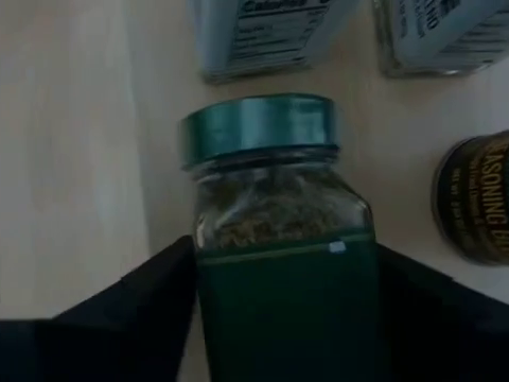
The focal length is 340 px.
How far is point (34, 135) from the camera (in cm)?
25.7
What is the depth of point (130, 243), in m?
0.258
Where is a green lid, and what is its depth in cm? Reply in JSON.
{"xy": [279, 120], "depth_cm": 7.7}
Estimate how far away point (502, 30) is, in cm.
9.6
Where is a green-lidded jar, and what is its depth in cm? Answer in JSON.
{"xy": [284, 235], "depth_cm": 7.5}
